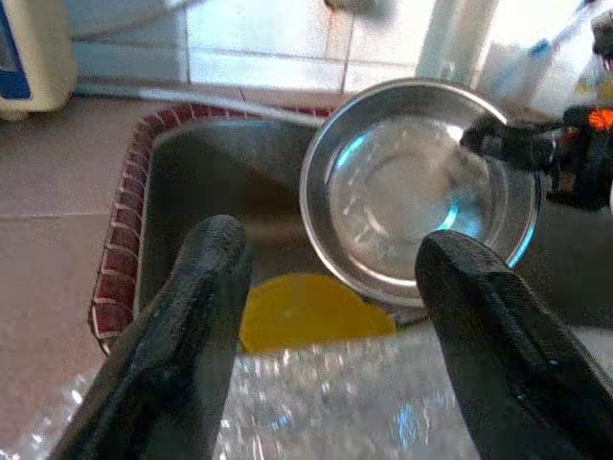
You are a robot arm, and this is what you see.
quick check: the spot at pixel (306, 416) or the spot at pixel (50, 156) closer to cam?
the spot at pixel (306, 416)
Measured from the camera, is the spot at pixel (515, 72) farther than the spot at pixel (148, 260)?
yes
Camera-to-spot at pixel (444, 252) range? No need to be exact. Write numbers in words.
nine centimetres
